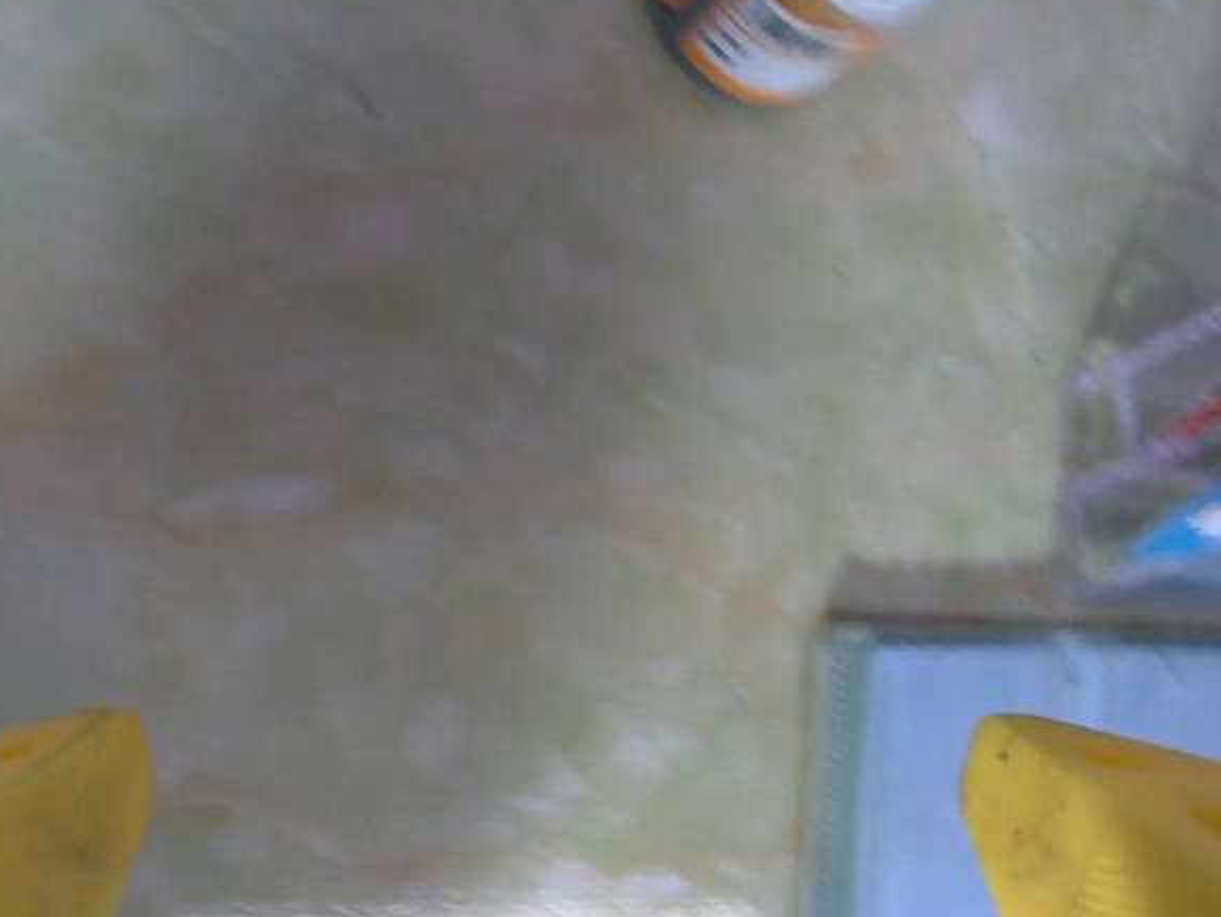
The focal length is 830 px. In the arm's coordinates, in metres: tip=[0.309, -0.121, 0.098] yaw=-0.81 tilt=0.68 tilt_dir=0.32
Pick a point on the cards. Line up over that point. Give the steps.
Cards: at (1192, 537)
Going straight down, the gripper lands at: (426, 619)
Gap right in the image ≈ 0.193 m
Gap up in the image ≈ 0.018 m
Image right, in the arm's axes = (cos(yaw), sin(yaw)) = (cos(-0.81), sin(-0.81)) = (0.689, -0.724)
Image up, in the arm's axes = (-sin(yaw), cos(yaw)) = (0.724, 0.689)
Move = gap right × image right + gap up × image up = 0.193 × (0.689, -0.724) + 0.018 × (0.724, 0.689) = (0.146, -0.127) m
New position = tip + move = (0.309, -0.121) + (0.146, -0.127) = (0.455, -0.248) m
Distance to move = √(0.146² + (-0.127)²) = 0.194 m
Already lined up (within 0.02 m)? 0.194 ≥ 0.02, so no
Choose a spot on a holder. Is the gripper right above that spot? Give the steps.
Holder: at (926, 787)
Going straight down, the gripper lands at: (426, 619)
Gap right in the image ≈ 0.121 m
Gap up in the image ≈ -0.042 m
Image right, in the arm's axes = (cos(yaw), sin(yaw)) = (cos(-0.81), sin(-0.81)) = (0.689, -0.724)
Image up, in the arm's axes = (-sin(yaw), cos(yaw)) = (0.724, 0.689)
Move = gap right × image right + gap up × image up = 0.121 × (0.689, -0.724) + (-0.042) × (0.724, 0.689) = (0.053, -0.117) m
New position = tip + move = (0.309, -0.121) + (0.053, -0.117) = (0.362, -0.238) m
Distance to move = √(0.053² + (-0.117)²) = 0.128 m
Lined up (within 0.02 m)? 0.128 ≥ 0.02, so no
